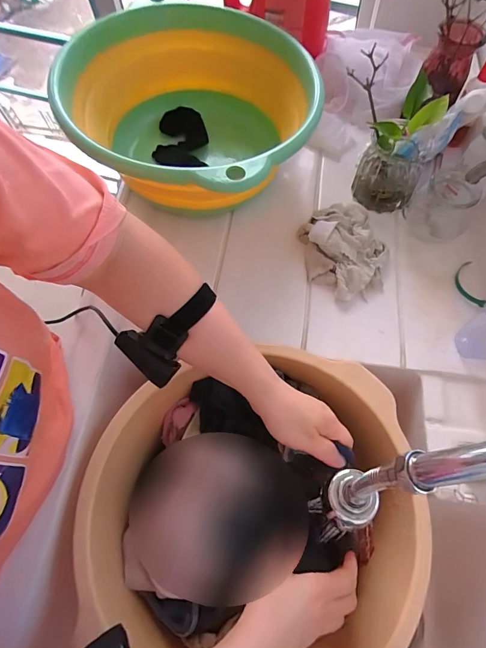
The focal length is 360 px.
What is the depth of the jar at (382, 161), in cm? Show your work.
Opposite edges: (375, 44), (375, 212)
Actual span ≈ 24.9 cm
Span in pixels = 212 - 44 = 168 px
Depth = focal length * actual span / span in pixels = 360 * 24.9 / 168 = 53.4 cm
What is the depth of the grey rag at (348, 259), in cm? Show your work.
Opposite edges: (318, 210), (364, 295)
Actual span ≈ 14.3 cm
Span in pixels = sqrt((364 - 318)^2 + (295 - 210)^2) = 97 px
Depth = focal length * actual span / span in pixels = 360 * 14.3 / 97 = 53.1 cm
